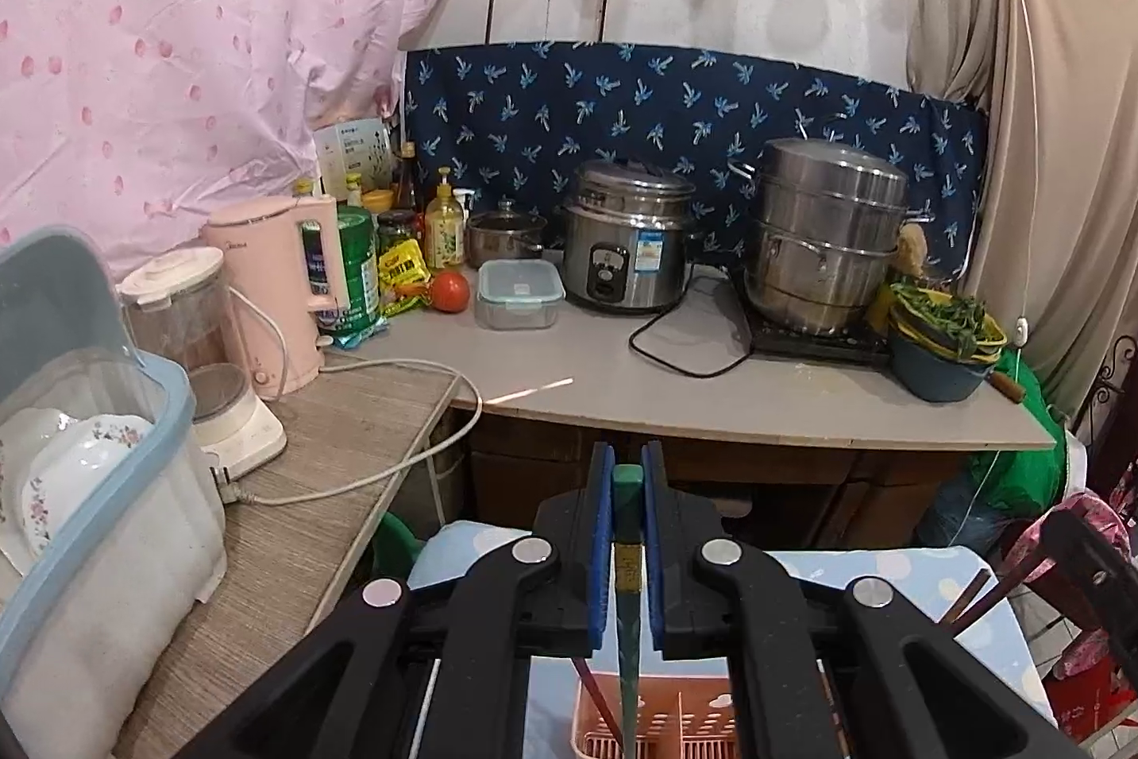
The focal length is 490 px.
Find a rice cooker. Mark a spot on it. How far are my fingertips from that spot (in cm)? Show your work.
Where the fingertips would meet: pixel (626, 455), depth: about 13.1 cm
Rice cooker: pixel (627, 212), depth: about 85.0 cm
Ahead = object depth - fingertip depth = 85.0 - 13.1 = 71.9 cm
Right of the fingertips: about 0.1 cm
Down from the fingertips: about -23.9 cm
Total distance = sqrt(ahead^2 + right^2 + down^2) = sqrt(71.9^2 + 0.1^2 + (-23.9)^2) = 75.8 cm
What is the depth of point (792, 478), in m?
0.833
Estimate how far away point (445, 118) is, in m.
1.065
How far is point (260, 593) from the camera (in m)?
0.289
